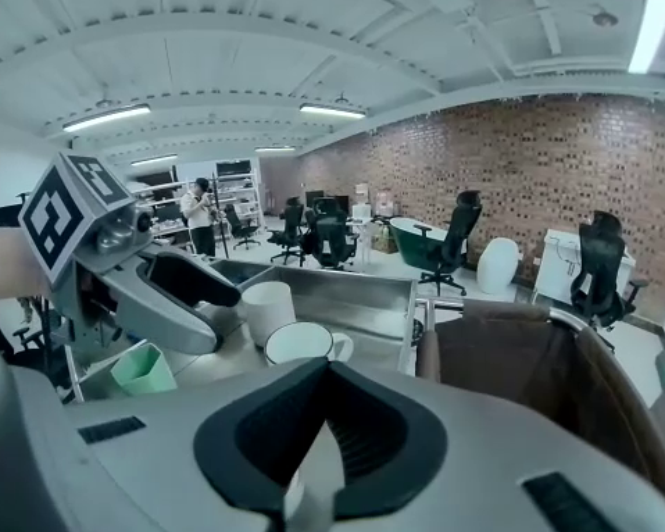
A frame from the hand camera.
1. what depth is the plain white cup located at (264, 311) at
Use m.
~0.325m
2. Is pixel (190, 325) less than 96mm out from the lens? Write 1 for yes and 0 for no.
0
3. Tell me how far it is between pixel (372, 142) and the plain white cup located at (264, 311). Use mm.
~4469mm
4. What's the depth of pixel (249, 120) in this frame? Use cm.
~374.5cm
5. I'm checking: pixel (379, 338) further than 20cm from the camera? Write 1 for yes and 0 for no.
1
